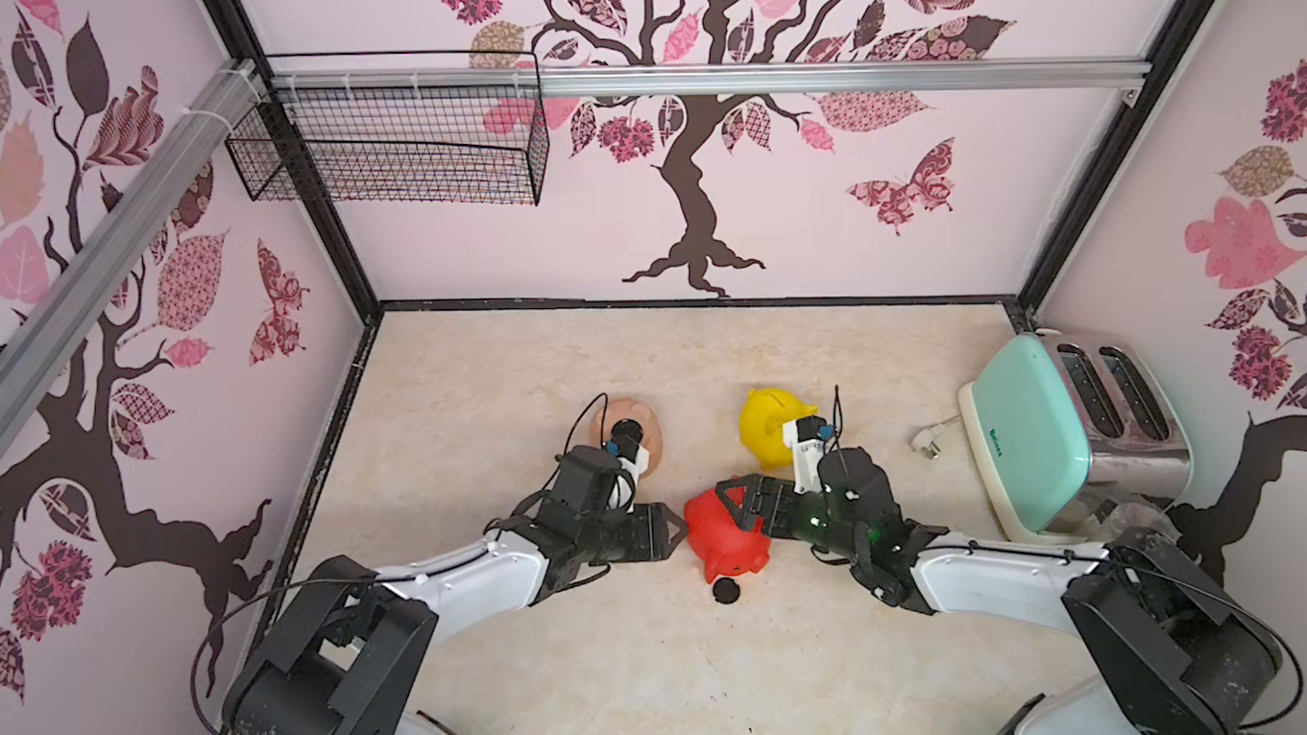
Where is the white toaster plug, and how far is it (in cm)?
(926, 440), 102.9 cm
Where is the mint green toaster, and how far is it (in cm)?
(1066, 431), 84.8 cm
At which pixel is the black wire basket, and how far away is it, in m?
(491, 150), 0.832 m
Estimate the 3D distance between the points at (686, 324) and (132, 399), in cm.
77.0
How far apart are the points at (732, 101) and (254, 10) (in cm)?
62.8
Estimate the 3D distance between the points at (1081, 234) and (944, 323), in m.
0.25
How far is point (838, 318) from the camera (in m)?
1.22
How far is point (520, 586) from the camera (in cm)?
61.7
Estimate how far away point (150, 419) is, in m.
0.75
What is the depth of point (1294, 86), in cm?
75.8
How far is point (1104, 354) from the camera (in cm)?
94.0
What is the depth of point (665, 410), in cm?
109.2
